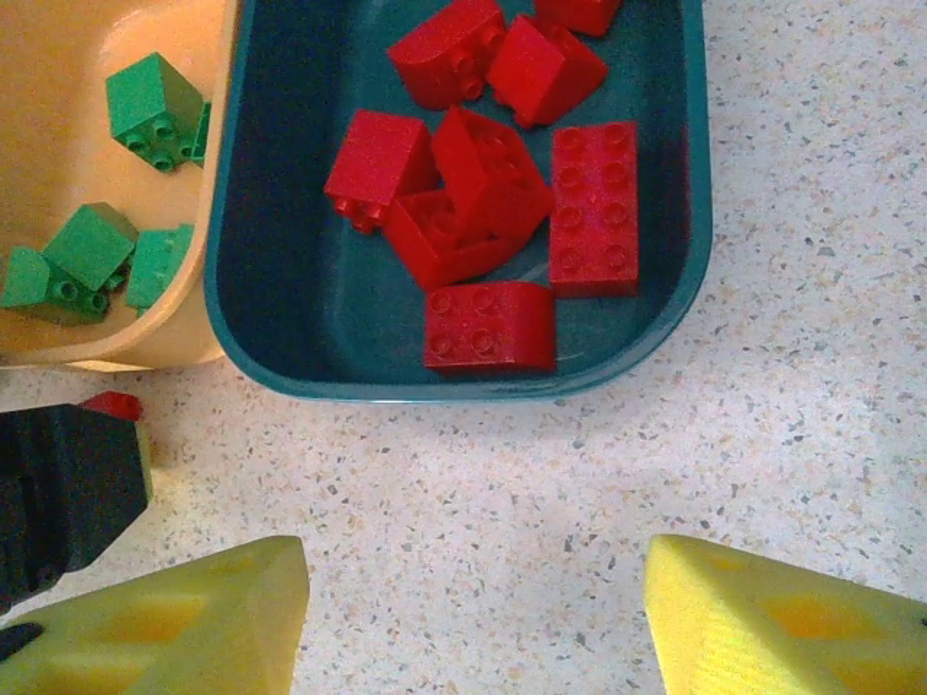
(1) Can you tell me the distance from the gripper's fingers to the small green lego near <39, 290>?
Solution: 26.9 centimeters.
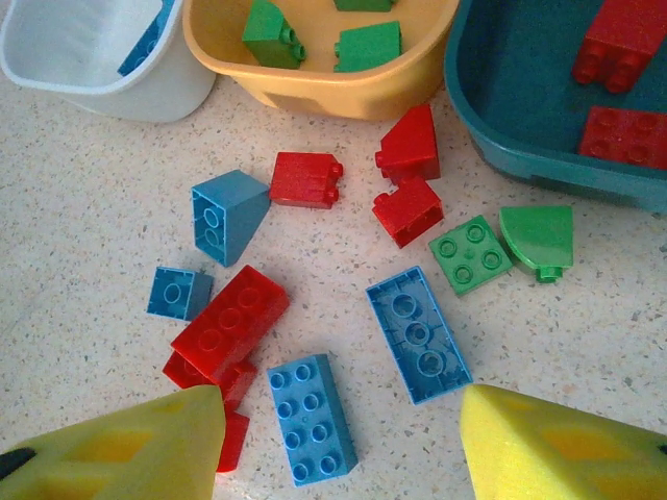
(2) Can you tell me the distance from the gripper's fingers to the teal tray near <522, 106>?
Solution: 21.2 centimeters.
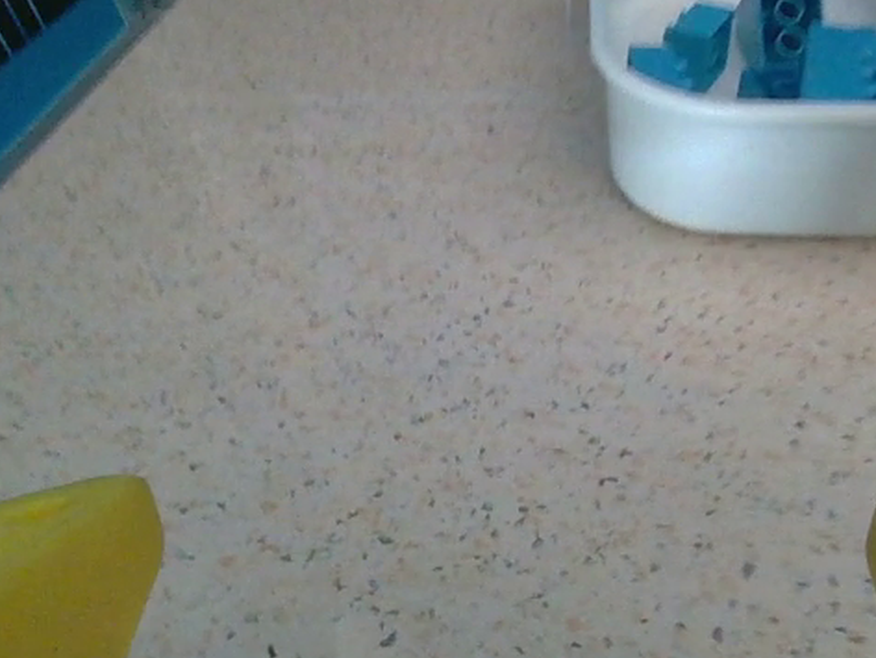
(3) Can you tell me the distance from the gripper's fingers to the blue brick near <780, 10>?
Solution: 32.4 centimeters.
